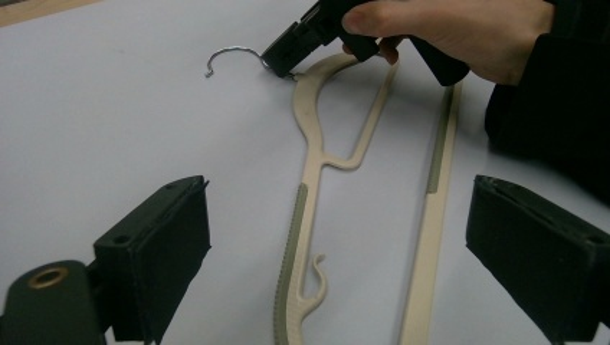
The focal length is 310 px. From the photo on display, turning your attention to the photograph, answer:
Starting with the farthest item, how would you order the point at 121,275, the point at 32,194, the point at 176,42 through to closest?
the point at 176,42 > the point at 32,194 > the point at 121,275

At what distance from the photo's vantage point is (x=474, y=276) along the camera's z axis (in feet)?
0.522

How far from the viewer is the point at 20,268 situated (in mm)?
147

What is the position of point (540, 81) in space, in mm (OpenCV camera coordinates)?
(138, -53, 180)

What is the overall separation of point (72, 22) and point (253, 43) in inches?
6.67

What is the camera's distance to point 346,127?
0.223m

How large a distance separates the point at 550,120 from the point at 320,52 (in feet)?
0.593

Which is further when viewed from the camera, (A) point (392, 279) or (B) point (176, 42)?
(B) point (176, 42)

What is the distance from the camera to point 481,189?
8.8 cm

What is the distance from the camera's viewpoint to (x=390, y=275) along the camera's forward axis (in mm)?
157

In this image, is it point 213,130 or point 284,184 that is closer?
point 284,184

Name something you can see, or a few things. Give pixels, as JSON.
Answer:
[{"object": "hanger", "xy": [310, 153]}]

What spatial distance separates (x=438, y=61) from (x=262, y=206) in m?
0.157

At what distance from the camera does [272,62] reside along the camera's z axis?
9.65 inches

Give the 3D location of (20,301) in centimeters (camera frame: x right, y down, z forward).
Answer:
(-4.9, 2.2, 5.3)

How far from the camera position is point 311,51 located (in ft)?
0.752

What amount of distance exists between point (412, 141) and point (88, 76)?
24.9cm

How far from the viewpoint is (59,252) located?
15.3 cm
